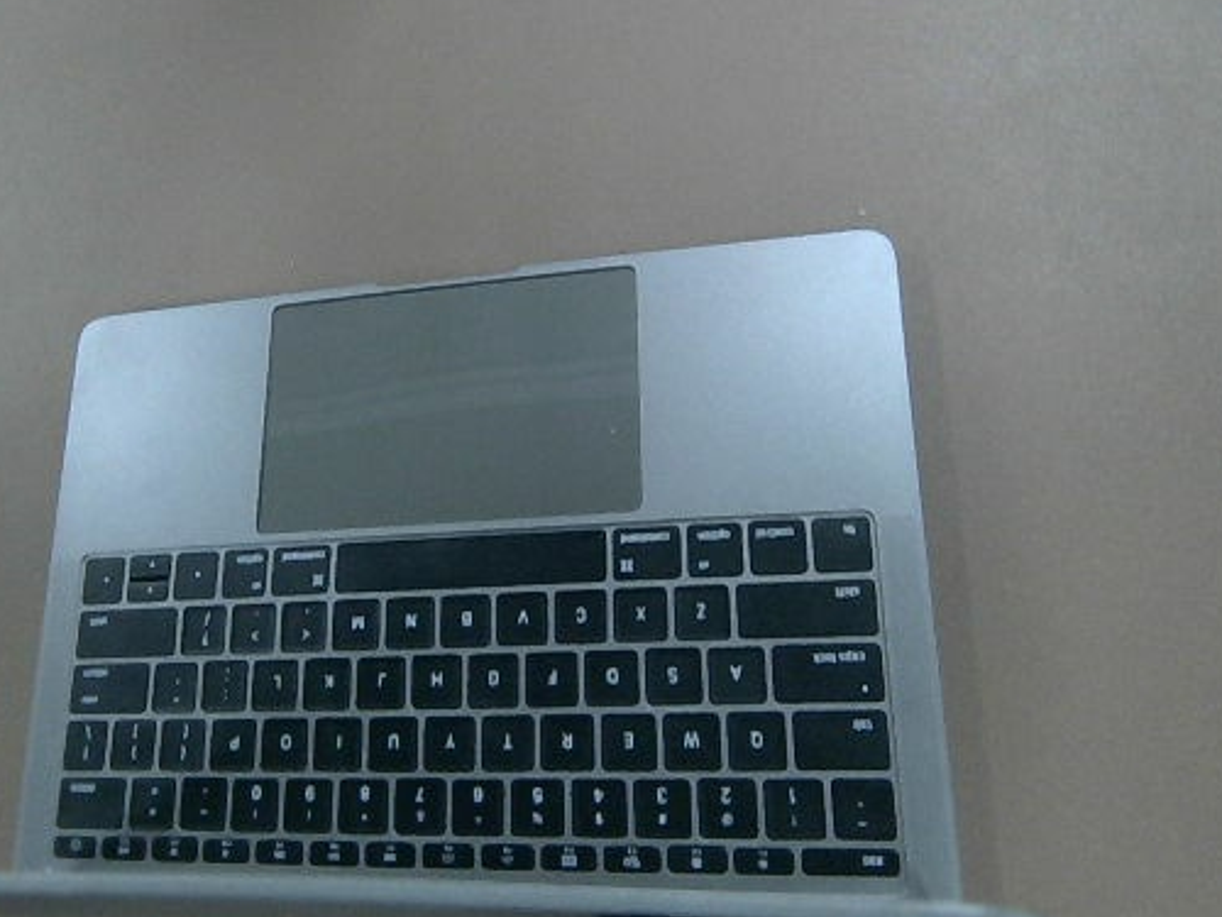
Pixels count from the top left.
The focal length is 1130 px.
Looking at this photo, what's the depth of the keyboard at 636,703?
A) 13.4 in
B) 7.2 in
A) 13.4 in
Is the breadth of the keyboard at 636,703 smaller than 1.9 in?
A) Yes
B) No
B) No
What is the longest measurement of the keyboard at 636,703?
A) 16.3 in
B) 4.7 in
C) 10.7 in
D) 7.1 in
C) 10.7 in
